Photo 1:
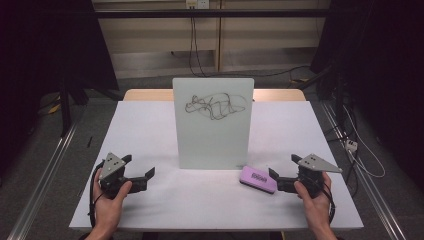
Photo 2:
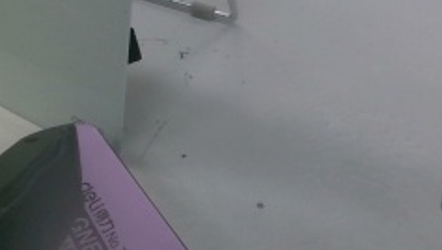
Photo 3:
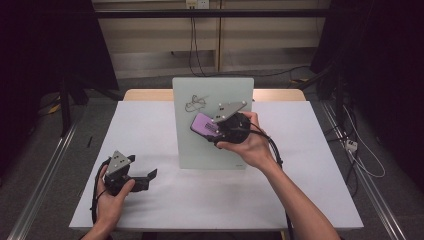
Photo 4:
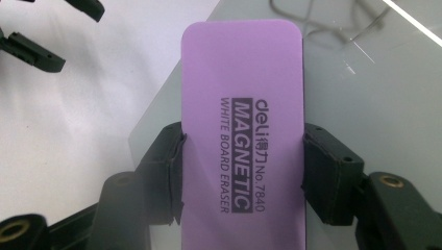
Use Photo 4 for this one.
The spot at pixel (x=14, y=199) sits 19.9 cm from the camera.
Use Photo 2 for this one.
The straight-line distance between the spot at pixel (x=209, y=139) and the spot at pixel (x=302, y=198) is 5.8 cm.
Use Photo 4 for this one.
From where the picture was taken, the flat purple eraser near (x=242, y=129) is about 8.7 cm away.
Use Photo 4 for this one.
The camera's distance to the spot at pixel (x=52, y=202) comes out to 20.5 cm.
